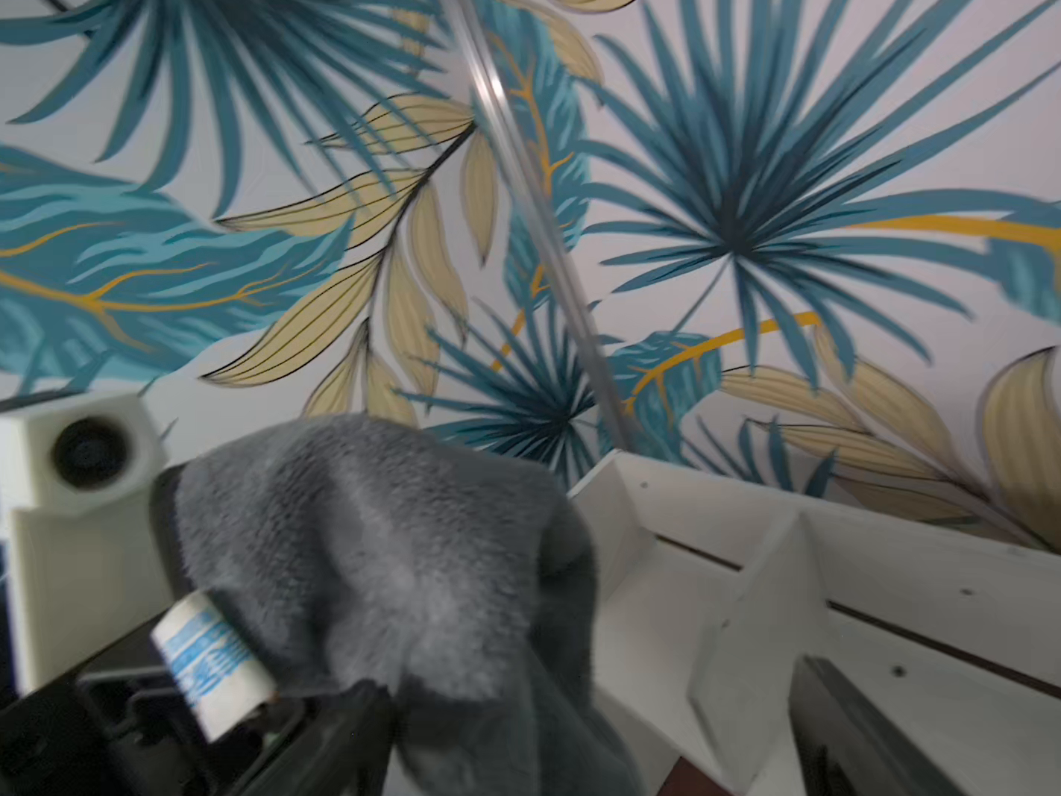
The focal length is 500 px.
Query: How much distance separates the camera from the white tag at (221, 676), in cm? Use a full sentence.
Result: Relative to the camera, the white tag at (221, 676) sits at a depth of 9.8 cm.
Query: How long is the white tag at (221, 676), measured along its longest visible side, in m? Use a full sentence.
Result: A ruler laid along the white tag at (221, 676) would read about 0.027 m.
